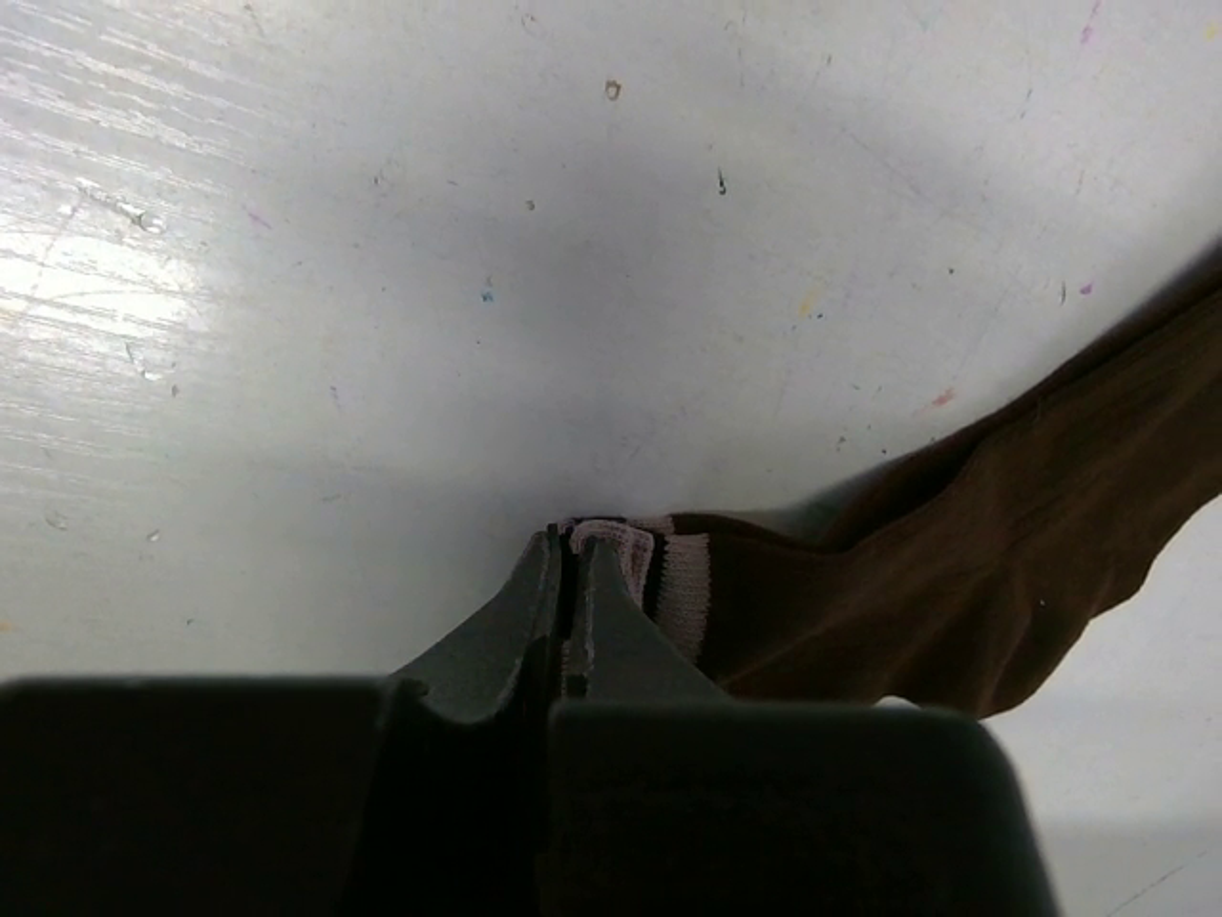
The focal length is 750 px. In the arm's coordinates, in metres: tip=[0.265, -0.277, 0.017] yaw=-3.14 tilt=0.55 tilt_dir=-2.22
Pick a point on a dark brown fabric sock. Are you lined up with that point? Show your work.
Dark brown fabric sock: at (965, 572)
Going straight down, the gripper lands at: (563, 526)
Gap right in the picture: about 0.104 m
Gap up in the picture: about -0.028 m
Picture right, in the arm's axes = (cos(yaw), sin(yaw)) = (cos(-3.14), sin(-3.14)) = (-1.000, -0.002)
Picture up, in the arm's axes = (-sin(yaw), cos(yaw)) = (0.002, -1.000)
Move = gap right * picture right + gap up * picture up = 0.104 * (-1.000, -0.002) + (-0.028) * (0.002, -1.000) = (-0.104, 0.028) m
Goal = tip + move = (0.265, -0.277) + (-0.104, 0.028) = (0.161, -0.249) m
Distance to move = sqrt((-0.104)^2 + 0.028^2) = 0.108 m
Lined up (within 0.02 m)? 0.108 >= 0.02, so no
